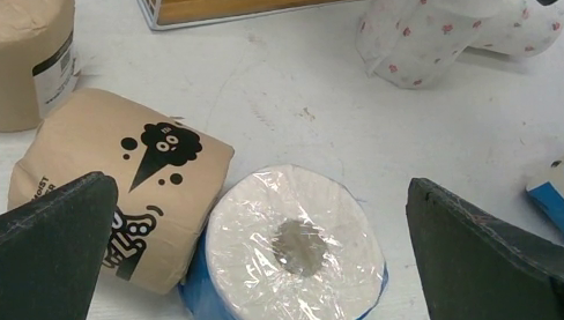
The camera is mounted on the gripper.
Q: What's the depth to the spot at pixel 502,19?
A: 53.4 cm
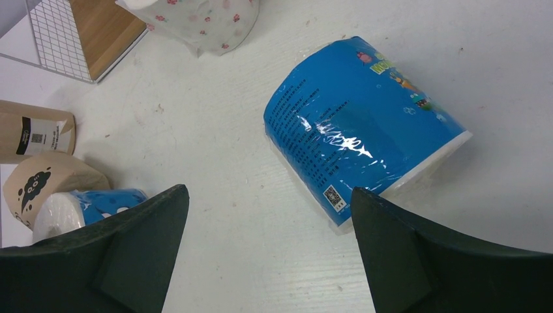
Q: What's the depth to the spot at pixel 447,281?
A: 6.8 cm
